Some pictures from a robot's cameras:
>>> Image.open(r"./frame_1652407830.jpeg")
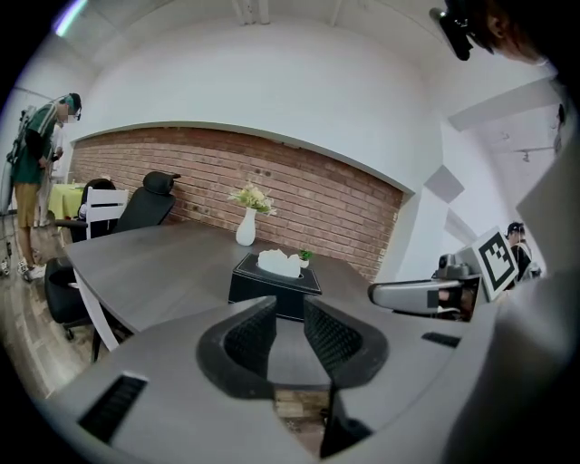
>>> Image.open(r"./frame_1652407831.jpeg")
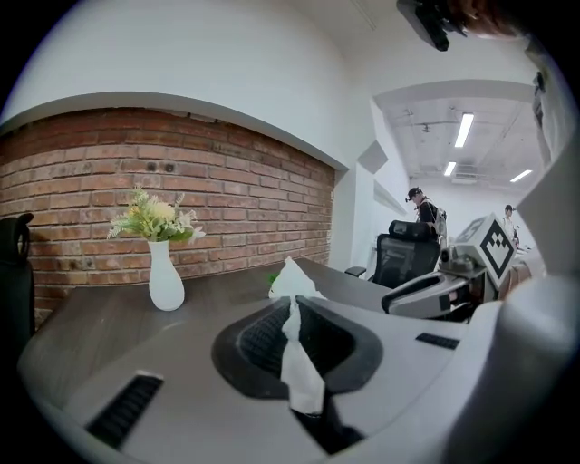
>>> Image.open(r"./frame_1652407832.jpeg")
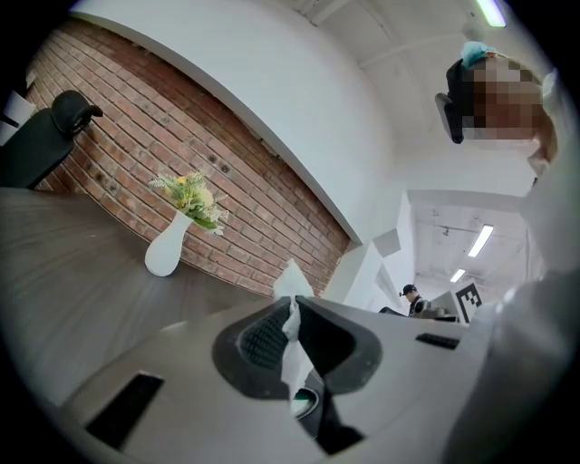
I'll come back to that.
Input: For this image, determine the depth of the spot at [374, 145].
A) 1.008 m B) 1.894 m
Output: A
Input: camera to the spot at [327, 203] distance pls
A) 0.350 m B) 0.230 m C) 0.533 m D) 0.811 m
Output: D
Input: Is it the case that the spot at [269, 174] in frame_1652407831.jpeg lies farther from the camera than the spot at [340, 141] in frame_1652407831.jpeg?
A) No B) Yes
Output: A
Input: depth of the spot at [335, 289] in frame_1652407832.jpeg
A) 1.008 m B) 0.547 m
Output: A
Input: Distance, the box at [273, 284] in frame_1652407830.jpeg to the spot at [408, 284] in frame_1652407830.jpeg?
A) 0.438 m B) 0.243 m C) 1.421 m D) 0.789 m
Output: B
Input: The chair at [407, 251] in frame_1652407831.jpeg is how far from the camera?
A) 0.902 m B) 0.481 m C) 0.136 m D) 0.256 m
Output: A
